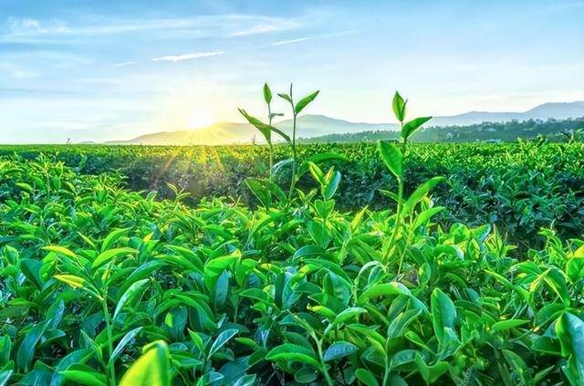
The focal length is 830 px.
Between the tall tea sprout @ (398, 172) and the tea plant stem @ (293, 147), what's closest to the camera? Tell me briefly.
The tall tea sprout is nearer.
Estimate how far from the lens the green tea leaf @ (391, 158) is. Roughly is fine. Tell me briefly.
Close to 4 feet.
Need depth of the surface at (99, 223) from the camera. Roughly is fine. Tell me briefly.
It's 6 feet away.
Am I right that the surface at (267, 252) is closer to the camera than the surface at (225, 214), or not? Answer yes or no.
yes
